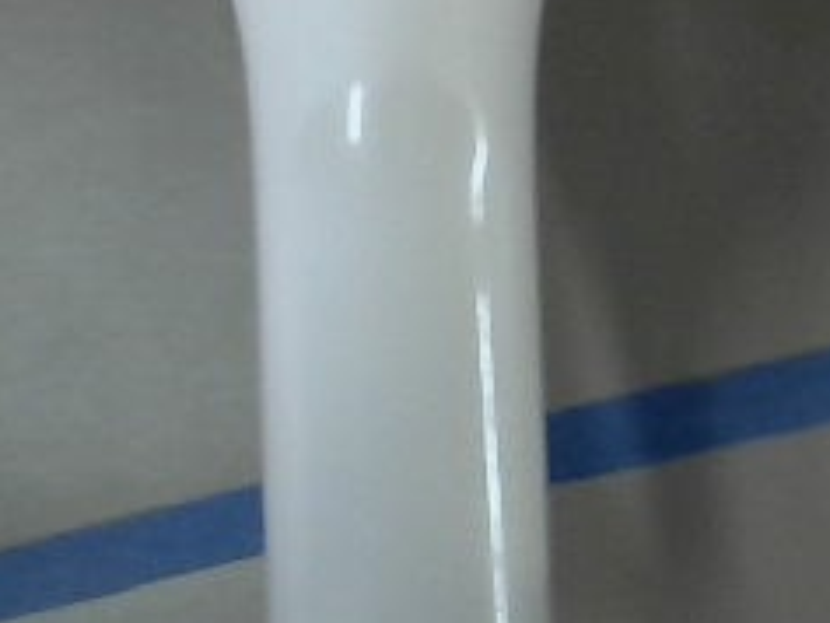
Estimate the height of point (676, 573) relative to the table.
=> Approx. 0.0 in.
